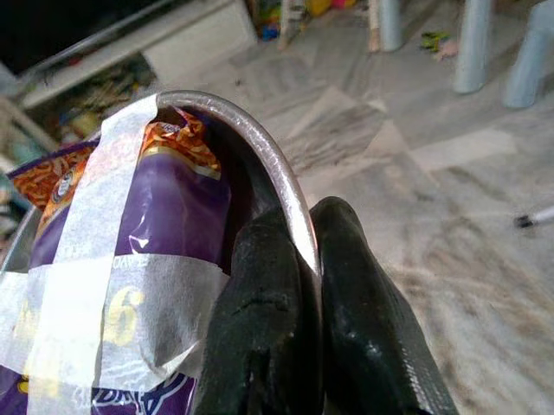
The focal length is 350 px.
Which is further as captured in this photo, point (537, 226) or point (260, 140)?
point (537, 226)

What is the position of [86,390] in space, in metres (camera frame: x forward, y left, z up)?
(0.088, 0.048, -0.047)

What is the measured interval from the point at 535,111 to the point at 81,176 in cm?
124.7

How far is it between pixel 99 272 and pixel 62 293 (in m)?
0.017

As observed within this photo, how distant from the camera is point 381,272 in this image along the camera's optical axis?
6.3 centimetres

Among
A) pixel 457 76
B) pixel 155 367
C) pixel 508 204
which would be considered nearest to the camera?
pixel 155 367

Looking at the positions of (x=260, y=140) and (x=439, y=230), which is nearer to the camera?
(x=260, y=140)

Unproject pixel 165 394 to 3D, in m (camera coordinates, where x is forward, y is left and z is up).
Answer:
(0.084, 0.027, -0.046)

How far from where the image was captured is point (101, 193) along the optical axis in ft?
0.369

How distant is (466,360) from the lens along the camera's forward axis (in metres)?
0.715

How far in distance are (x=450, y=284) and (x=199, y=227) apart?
33.44 inches

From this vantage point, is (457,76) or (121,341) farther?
(457,76)

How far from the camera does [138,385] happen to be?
0.083m

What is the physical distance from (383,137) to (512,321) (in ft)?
2.125

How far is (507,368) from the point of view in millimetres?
686

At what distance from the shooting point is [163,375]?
8.4 centimetres

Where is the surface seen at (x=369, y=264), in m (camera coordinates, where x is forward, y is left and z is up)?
(0.062, -0.016, -0.011)

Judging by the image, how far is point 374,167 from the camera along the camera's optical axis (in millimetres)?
1096

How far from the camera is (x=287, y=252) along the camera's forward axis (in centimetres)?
6.8

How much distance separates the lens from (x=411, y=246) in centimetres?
89.6

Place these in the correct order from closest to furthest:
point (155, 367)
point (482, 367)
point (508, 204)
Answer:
point (155, 367) < point (482, 367) < point (508, 204)

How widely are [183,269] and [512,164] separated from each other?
1080 mm

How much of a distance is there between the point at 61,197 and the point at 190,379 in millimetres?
84
